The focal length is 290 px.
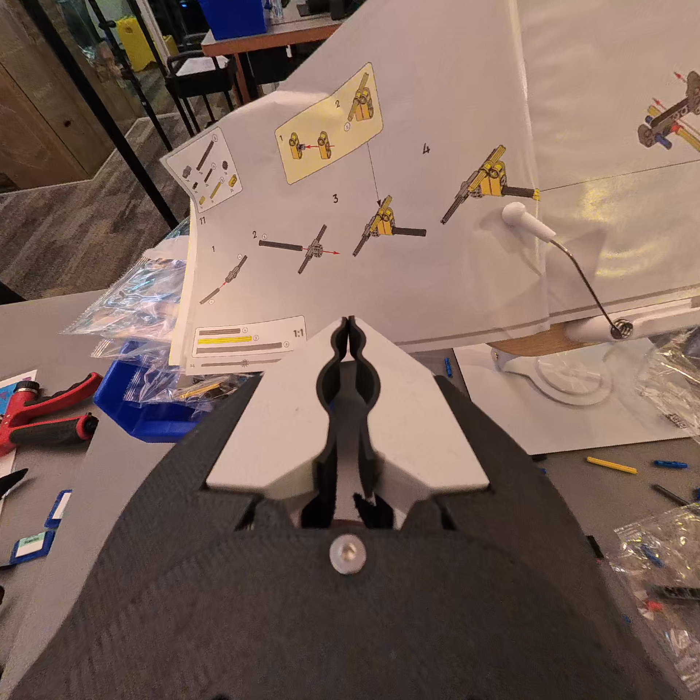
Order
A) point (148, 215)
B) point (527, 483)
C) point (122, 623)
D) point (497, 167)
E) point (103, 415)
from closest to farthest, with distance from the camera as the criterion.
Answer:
point (122, 623), point (527, 483), point (497, 167), point (103, 415), point (148, 215)

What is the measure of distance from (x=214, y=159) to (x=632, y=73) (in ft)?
0.867

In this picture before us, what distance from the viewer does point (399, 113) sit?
162mm

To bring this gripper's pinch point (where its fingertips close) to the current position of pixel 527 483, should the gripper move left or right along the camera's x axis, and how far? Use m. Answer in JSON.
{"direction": "right", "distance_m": 0.038}

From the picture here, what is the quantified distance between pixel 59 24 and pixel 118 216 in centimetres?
172.9

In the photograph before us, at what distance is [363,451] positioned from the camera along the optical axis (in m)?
0.077

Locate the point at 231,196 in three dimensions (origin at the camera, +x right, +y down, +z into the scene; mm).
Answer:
(-95, -122, 235)

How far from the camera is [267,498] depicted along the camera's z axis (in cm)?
6.2

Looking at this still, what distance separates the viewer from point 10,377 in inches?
17.10

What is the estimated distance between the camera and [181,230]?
33.2cm

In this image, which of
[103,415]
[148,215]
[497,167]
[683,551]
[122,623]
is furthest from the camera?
[148,215]

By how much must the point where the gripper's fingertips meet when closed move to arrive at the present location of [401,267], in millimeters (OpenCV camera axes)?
(32, -35, 30)

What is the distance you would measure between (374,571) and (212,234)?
27.0 cm

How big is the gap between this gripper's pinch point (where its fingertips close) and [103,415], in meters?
0.387

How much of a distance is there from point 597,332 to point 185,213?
2.400 meters

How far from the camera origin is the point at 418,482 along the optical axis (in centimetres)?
6.4

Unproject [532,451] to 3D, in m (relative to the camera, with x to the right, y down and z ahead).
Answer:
(0.183, 0.102, 0.294)

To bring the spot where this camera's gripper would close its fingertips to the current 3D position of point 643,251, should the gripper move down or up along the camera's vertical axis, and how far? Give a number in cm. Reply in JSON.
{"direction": "up", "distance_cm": 4.1}

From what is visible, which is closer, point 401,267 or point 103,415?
point 401,267

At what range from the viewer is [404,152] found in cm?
16.4

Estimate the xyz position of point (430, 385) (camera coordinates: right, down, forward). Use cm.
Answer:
(2.5, 1.1, 9.1)

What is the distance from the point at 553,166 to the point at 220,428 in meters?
0.200

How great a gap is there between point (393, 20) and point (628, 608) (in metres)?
0.424

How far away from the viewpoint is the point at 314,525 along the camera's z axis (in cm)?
27.5

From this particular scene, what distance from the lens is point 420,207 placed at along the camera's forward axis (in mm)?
167

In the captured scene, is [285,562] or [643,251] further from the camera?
[643,251]

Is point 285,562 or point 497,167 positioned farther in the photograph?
point 497,167
